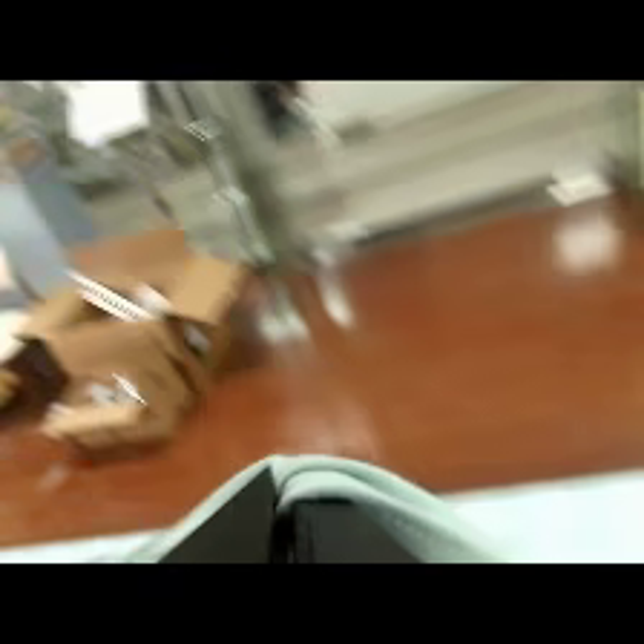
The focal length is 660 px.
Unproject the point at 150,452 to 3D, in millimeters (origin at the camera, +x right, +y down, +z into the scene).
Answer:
(-402, 296, 2066)

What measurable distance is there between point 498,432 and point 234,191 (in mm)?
1512

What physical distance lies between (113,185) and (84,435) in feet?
3.602

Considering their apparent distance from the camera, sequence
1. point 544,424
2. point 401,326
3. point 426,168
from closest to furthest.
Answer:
point 544,424 < point 401,326 < point 426,168

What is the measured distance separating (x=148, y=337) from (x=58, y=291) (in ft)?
2.152

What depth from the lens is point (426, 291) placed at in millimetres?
2183

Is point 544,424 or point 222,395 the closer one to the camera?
point 544,424

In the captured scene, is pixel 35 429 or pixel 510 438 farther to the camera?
pixel 35 429

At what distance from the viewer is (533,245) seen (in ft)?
7.067

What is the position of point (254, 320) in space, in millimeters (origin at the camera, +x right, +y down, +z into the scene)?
(-94, -144, 2504)

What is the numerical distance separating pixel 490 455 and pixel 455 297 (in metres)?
0.717

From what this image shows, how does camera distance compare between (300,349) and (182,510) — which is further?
(300,349)

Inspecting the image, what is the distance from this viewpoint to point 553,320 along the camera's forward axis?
5.953 feet

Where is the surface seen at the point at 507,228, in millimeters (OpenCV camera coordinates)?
(796, -454, 2303)

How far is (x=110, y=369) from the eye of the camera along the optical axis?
223.9cm

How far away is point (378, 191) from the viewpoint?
8.747ft

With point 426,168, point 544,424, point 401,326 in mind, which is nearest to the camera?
point 544,424

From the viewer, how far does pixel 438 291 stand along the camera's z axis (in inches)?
84.83

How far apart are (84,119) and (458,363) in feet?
5.632

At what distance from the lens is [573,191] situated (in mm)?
2315

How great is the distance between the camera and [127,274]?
8.196 ft

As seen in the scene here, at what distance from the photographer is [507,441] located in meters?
1.528

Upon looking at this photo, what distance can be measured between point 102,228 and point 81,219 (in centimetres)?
11.4
